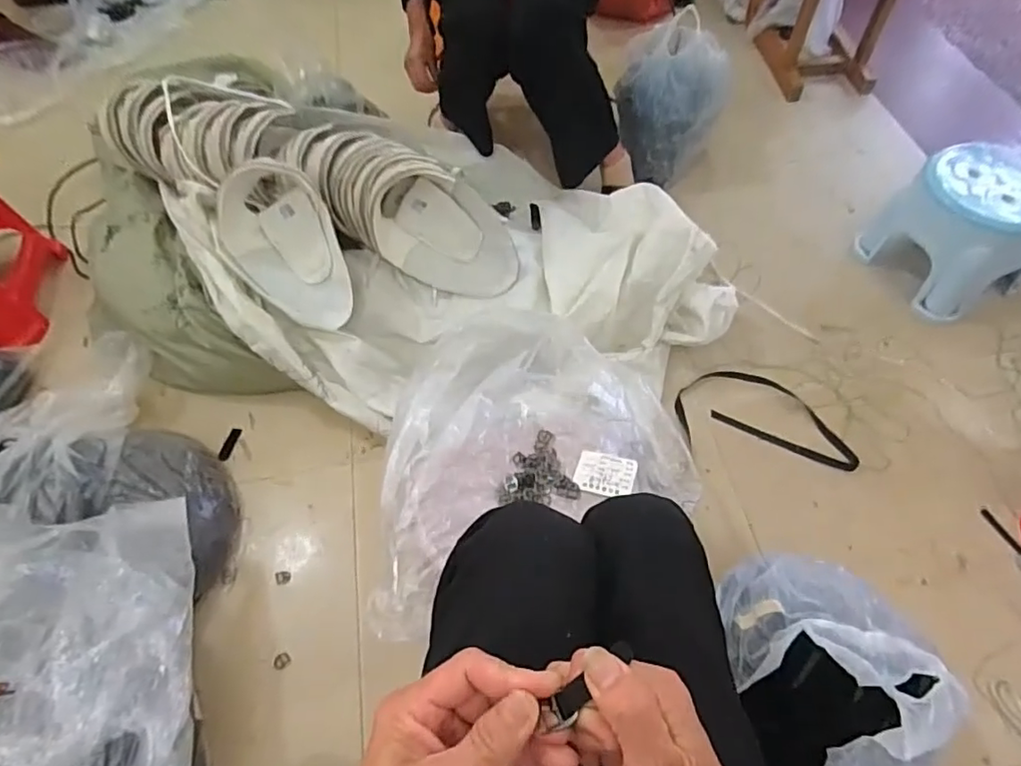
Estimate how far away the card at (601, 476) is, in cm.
72.8
